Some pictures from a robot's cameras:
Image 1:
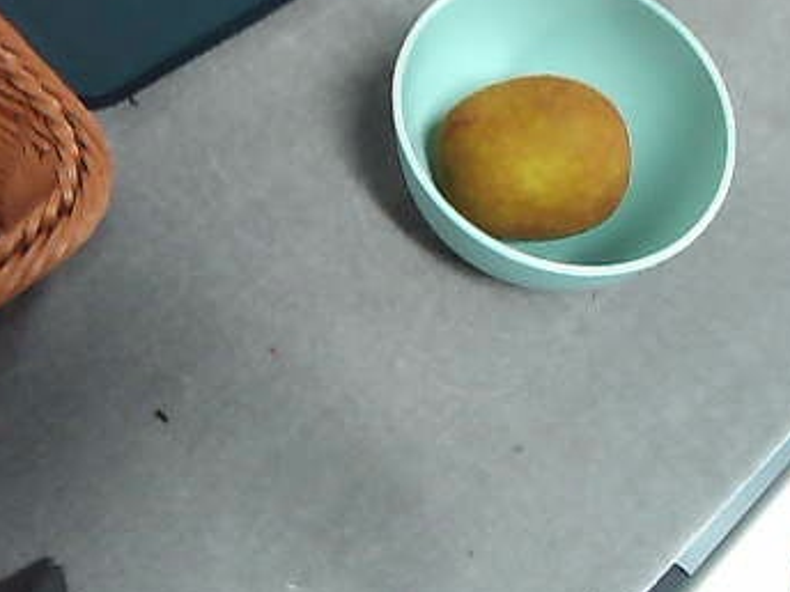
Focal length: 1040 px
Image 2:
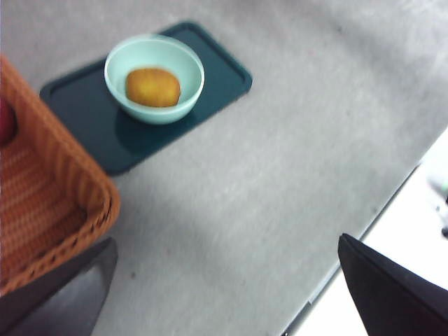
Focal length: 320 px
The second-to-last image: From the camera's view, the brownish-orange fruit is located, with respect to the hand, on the right.
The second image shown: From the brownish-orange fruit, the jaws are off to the right as seen in the photo.
